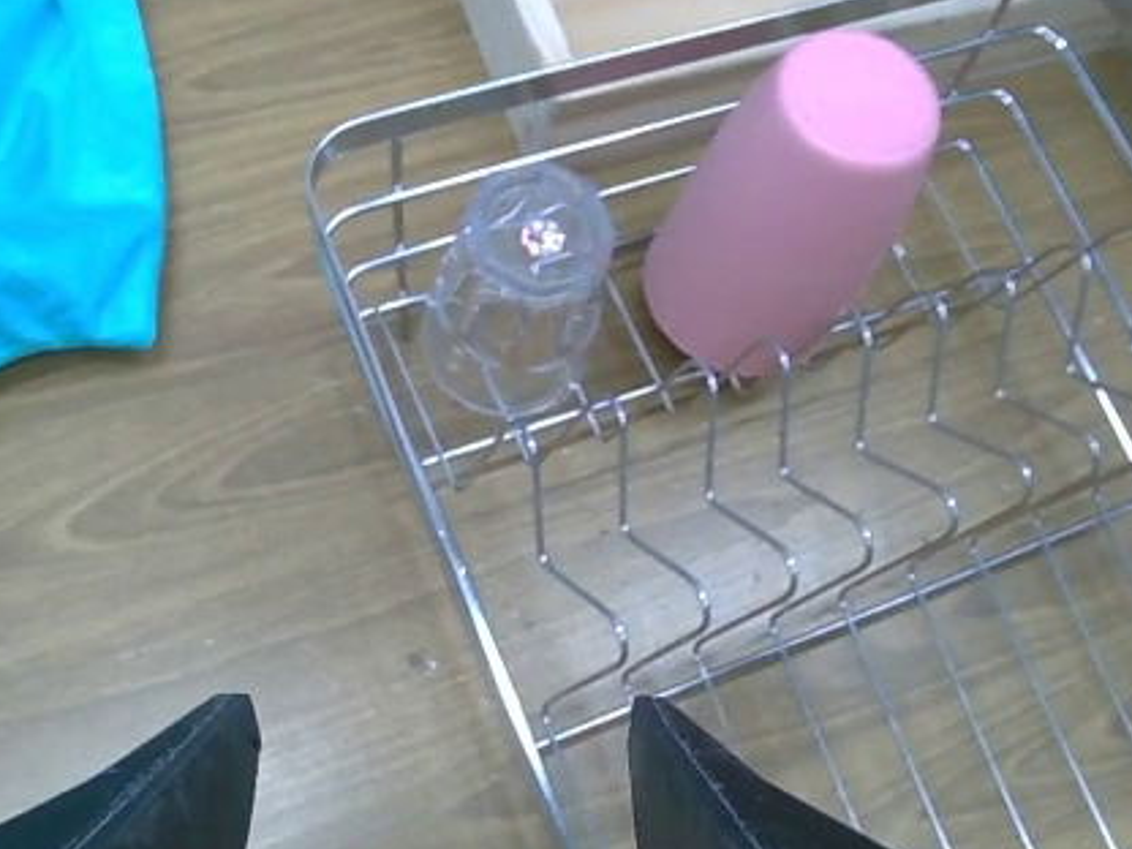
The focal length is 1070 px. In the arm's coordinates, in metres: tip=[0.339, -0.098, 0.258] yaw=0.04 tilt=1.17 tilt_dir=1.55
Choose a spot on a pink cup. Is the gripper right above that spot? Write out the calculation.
Pink cup: pixel (779, 232)
Spot straight below the gripper: (373, 832)
Offset right in the image ~ 0.119 m
Offset up in the image ~ 0.178 m
Image right, in the arm's axes = (cos(yaw), sin(yaw)) = (cos(0.04), sin(0.04)) = (0.999, 0.040)
Image up, in the arm's axes = (-sin(yaw), cos(yaw)) = (-0.040, 0.999)
Move = offset right * image right + offset up * image up = 0.119 * (0.999, 0.040) + 0.178 * (-0.040, 0.999) = (0.112, 0.183) m
New position = tip + move = (0.339, -0.098) + (0.112, 0.183) = (0.451, 0.085) m
Distance to move = sqrt(0.112**2 + 0.183**2) = 0.215 m
Lined up (within 0.02 m)? 0.215 >= 0.02, so no
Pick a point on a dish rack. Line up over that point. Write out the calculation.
Dish rack: pixel (899, 559)
Spot straight below the gripper: (373, 832)
Offset right in the image ~ 0.206 m
Offset up in the image ~ 0.107 m
Image right, in the arm's axes = (cos(yaw), sin(yaw)) = (cos(0.04), sin(0.04)) = (0.999, 0.040)
Image up, in the arm's axes = (-sin(yaw), cos(yaw)) = (-0.040, 0.999)
Move = offset right * image right + offset up * image up = 0.206 * (0.999, 0.040) + 0.107 * (-0.040, 0.999) = (0.202, 0.115) m
New position = tip + move = (0.339, -0.098) + (0.202, 0.115) = (0.541, 0.017) m
Distance to move = sqrt(0.202**2 + 0.115**2) = 0.232 m
Lined up before moving (within 0.02 m)? 0.232 >= 0.02, so no
